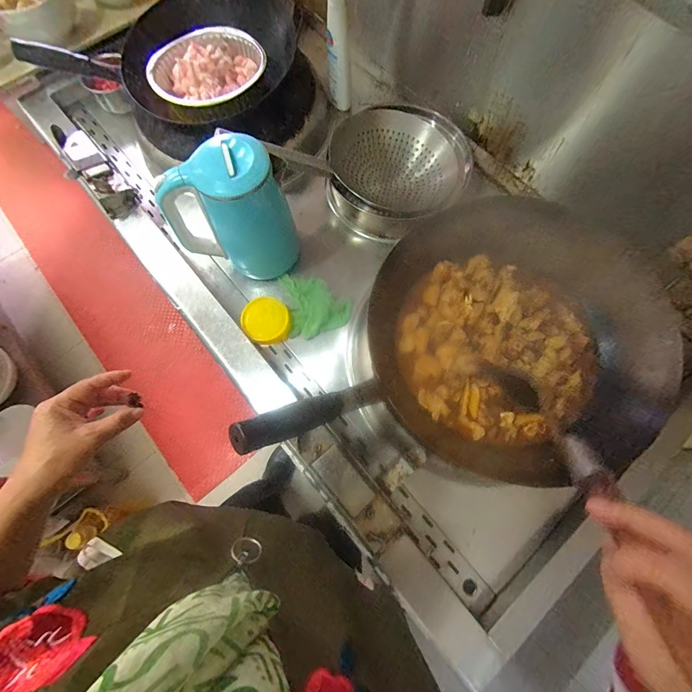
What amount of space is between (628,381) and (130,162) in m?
1.09

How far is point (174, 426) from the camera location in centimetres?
133.5

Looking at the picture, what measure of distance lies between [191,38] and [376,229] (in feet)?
1.90

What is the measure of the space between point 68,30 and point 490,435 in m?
1.31

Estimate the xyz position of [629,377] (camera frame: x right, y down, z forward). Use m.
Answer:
(0.413, 0.046, 0.484)

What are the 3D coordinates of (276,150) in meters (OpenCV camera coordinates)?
(-0.129, -0.364, 0.619)

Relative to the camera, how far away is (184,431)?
52.12 inches

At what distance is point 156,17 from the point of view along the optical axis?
2.438 ft

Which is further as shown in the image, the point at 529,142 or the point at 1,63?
the point at 1,63

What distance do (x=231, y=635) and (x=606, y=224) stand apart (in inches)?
32.50

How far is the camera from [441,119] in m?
0.68

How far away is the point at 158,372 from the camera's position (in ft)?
4.41

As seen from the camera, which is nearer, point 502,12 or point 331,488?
point 331,488

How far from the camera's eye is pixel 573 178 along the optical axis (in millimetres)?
655

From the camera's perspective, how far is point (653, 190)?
0.58m

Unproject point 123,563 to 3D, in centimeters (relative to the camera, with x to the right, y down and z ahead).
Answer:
(-16.0, 15.6, 23.9)

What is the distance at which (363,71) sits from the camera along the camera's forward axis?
86.9 centimetres

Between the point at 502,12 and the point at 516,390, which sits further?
the point at 502,12

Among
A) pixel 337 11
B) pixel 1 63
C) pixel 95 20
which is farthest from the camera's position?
pixel 95 20

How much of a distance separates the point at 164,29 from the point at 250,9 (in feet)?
0.96

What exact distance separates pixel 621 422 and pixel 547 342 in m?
0.14

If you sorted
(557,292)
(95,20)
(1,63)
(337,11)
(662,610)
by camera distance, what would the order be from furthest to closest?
(95,20) > (1,63) > (337,11) > (557,292) > (662,610)

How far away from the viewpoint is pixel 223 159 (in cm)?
49.5
